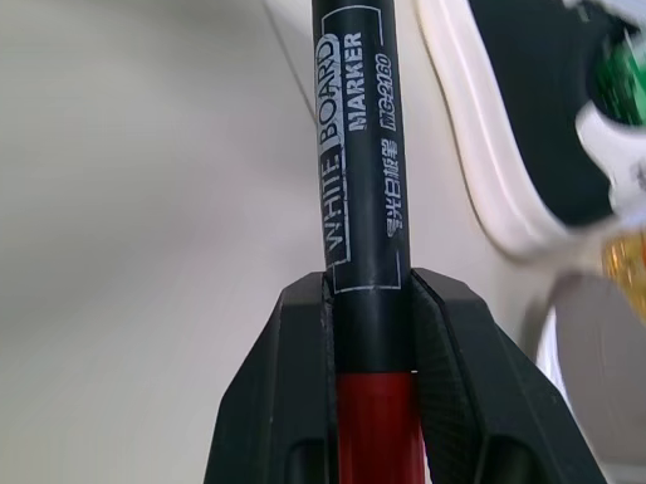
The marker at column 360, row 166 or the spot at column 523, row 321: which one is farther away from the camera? the spot at column 523, row 321
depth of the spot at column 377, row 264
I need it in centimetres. 9.1 cm
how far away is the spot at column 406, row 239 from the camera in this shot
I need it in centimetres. 9.6 cm
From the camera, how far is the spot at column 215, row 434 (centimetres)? 6.0 cm
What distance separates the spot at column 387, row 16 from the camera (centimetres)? 10.1 cm
